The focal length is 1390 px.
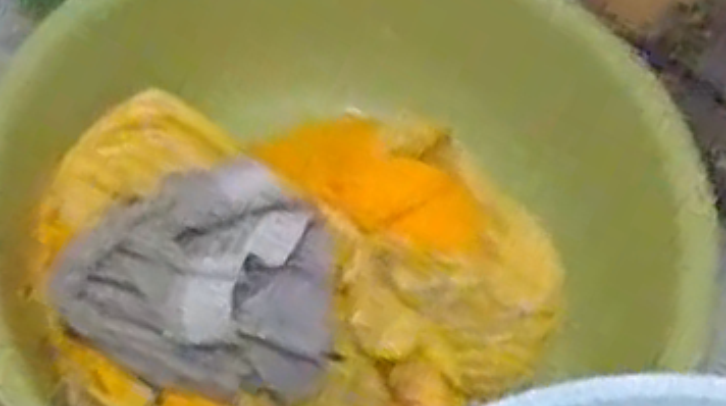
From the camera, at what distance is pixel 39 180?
82.0 centimetres

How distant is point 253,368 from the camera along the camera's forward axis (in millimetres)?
728

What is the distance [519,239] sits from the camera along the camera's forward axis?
815 mm

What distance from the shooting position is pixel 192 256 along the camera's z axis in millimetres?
727

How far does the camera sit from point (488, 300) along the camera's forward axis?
820 millimetres

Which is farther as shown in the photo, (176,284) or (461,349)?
(461,349)

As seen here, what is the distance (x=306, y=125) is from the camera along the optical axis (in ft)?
2.81

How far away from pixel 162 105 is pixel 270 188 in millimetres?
126

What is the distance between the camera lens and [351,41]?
0.85 metres

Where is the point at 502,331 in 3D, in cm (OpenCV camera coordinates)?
(8.3, 7.7, 82.9)

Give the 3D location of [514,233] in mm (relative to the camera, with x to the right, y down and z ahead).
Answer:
(89, 18, 814)

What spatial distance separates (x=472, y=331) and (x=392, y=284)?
0.233 feet

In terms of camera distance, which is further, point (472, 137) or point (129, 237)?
point (472, 137)

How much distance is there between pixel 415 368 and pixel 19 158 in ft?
0.86

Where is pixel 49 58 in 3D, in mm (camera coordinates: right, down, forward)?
(-181, -84, 808)

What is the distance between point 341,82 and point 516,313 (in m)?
0.18

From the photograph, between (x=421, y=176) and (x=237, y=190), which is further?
(x=421, y=176)

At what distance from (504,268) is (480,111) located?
9.9cm

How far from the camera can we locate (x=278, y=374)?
738 millimetres

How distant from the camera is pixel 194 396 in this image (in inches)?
28.37

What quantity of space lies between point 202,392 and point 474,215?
0.20 metres
